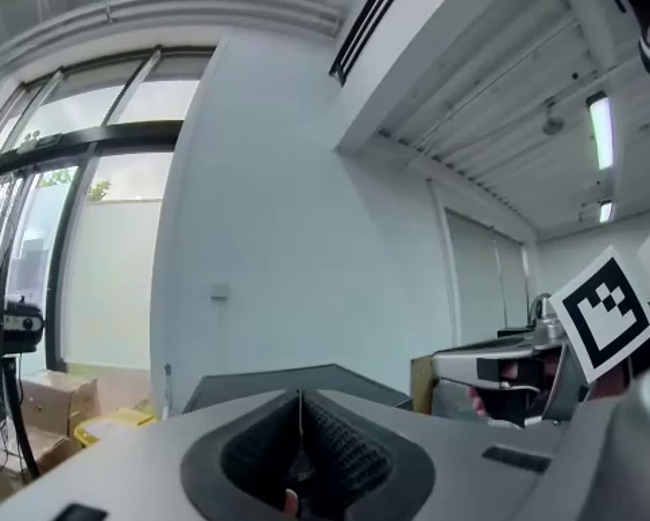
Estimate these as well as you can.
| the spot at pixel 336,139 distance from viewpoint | 1667 millimeters |
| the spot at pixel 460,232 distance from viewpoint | 2162 millimeters |
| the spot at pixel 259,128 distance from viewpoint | 1450 millimeters |
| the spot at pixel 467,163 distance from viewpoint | 2241 millimeters |
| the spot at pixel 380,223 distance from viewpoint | 1648 millimeters |
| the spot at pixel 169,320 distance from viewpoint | 896 millimeters |
